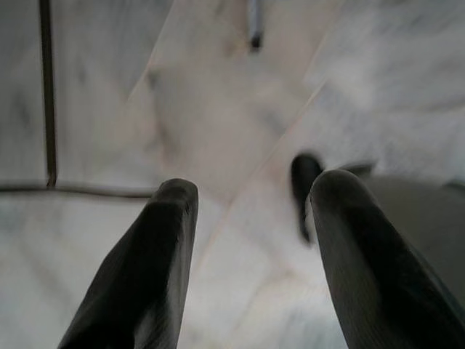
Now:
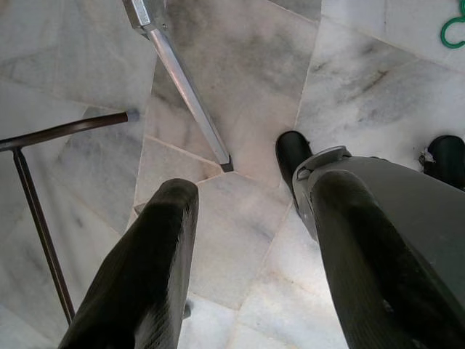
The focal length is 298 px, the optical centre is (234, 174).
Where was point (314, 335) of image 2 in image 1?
[302, 249]
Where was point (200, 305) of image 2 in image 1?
hidden
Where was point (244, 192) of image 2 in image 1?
[266, 75]
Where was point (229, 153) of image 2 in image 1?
[262, 31]
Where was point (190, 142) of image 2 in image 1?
[225, 10]
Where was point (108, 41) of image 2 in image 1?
out of view
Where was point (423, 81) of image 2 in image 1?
out of view
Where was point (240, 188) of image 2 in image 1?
[263, 71]
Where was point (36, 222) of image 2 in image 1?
[42, 35]
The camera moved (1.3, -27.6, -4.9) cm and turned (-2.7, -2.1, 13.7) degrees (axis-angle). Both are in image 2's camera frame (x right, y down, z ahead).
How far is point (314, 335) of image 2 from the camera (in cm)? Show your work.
In image 1: (302, 249)
Lens distortion: small
With the camera's turn undone = (302, 249) rotated by (2.7, 2.1, -13.7) degrees = (327, 216)
Disparity in y = 216 - 335 = -119 px
Pixels from centre = 216 - 174 = 42 px
Depth = (focal length * move down - pixels from centre * move ahead) / disparity = (298 * (-27.6) - 42 * (-4.9)) / (-119) = (-8224.8 - (-205.8)) / (-119) = -8019 / (-119) = 67.4 cm
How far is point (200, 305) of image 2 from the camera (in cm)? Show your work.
In image 1: hidden, so can't triangulate
Estimated depth ~ 69.2 cm
